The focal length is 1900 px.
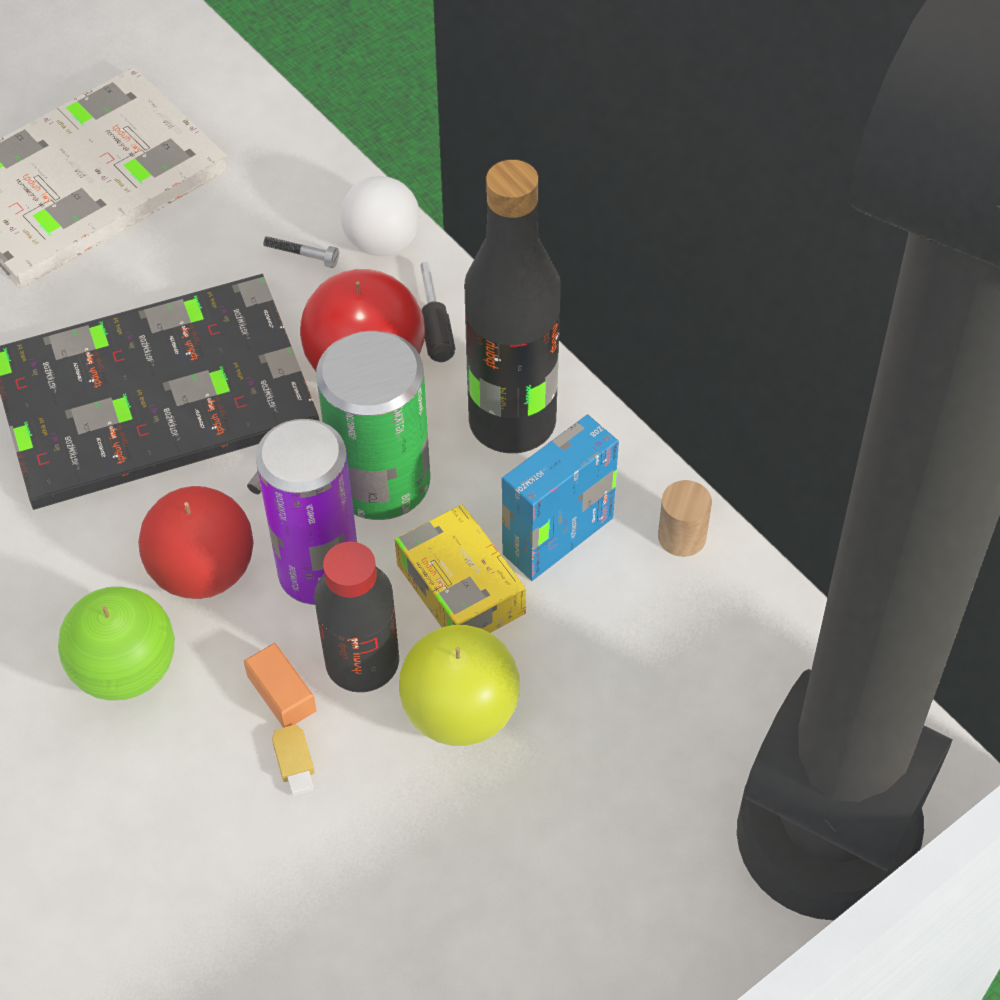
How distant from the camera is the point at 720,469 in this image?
6.700 ft

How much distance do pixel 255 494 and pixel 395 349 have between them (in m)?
0.159

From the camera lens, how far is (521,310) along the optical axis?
1.158 m

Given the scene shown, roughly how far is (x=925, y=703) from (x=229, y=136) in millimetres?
769

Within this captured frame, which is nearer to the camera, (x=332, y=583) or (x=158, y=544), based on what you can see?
(x=332, y=583)

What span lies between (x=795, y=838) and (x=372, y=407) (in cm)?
35.5

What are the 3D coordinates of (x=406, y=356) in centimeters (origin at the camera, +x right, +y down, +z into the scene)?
(-5.7, -8.8, 116.7)

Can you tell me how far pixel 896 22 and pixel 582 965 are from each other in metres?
0.757

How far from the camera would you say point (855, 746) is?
3.096ft

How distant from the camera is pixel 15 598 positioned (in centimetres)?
121.3

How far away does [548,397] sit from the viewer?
48.94 inches

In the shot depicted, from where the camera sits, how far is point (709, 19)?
1618 millimetres

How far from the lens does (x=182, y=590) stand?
1.178 meters

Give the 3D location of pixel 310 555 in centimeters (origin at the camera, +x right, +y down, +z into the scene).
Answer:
(-11.5, 3.4, 115.6)

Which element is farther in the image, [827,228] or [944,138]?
[827,228]

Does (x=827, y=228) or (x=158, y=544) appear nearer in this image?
(x=158, y=544)

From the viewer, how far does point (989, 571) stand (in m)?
1.720
